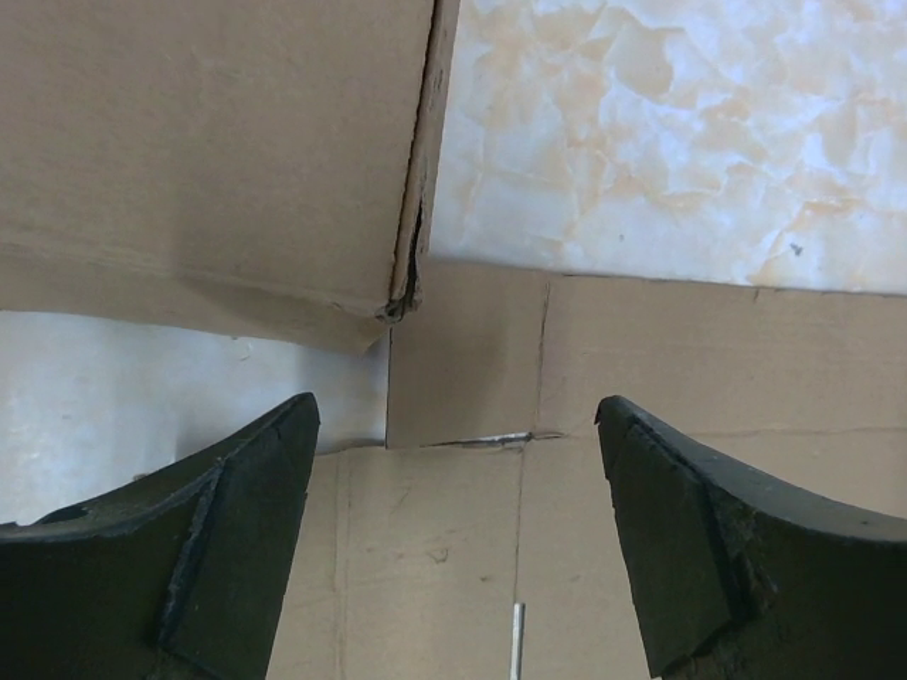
* **fingertip-to-cardboard at (218, 163) lateral offset:** 0.05 m left
